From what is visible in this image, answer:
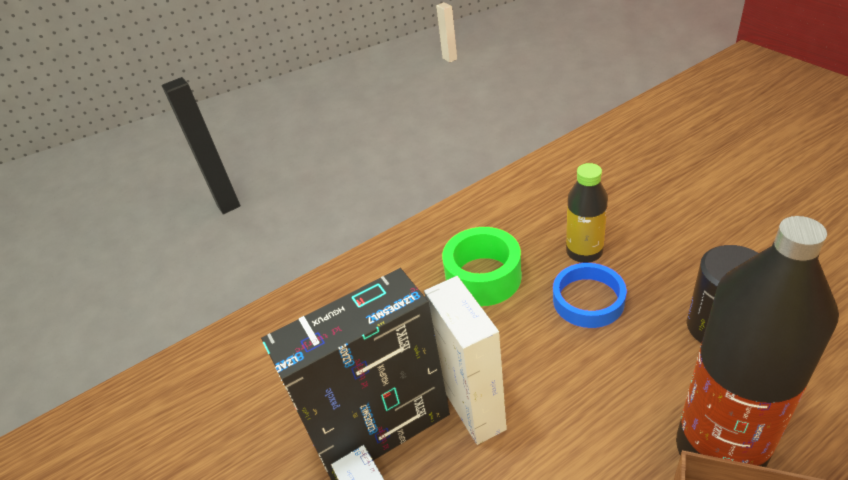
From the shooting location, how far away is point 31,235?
7.509 feet

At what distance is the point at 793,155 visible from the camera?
3.238 ft

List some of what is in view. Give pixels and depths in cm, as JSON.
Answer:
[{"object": "box", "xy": [468, 358], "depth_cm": 59.4}]

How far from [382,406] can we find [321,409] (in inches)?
2.93

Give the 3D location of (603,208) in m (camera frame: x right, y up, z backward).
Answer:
(0.233, 0.041, -0.819)

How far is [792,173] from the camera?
37.68 inches

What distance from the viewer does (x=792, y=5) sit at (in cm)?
114.6

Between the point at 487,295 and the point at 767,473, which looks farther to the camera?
the point at 487,295

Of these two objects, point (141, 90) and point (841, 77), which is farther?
point (141, 90)

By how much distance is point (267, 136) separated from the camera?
8.440 feet

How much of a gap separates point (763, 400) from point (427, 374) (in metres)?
0.311

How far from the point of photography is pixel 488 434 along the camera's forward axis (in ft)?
2.288

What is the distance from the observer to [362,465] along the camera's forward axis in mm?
651

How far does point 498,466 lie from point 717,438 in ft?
0.729

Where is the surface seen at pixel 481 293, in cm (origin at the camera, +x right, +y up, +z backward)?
(7.6, -7.0, -82.8)

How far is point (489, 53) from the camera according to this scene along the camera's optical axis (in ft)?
9.322

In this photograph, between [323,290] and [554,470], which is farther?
[323,290]

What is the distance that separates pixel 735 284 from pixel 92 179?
2561 millimetres
